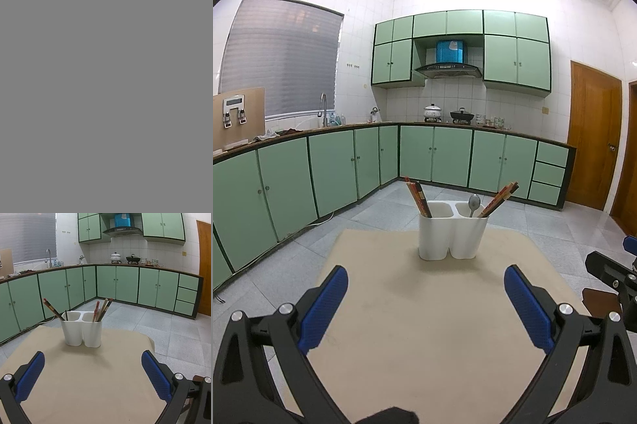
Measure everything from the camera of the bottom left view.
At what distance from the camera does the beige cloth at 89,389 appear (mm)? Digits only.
288

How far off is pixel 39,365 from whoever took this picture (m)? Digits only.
0.092

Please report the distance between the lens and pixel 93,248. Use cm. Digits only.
278.5

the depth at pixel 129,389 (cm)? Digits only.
28.7

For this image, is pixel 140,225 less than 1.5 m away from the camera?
No.

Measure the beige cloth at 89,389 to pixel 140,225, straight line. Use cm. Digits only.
291.8

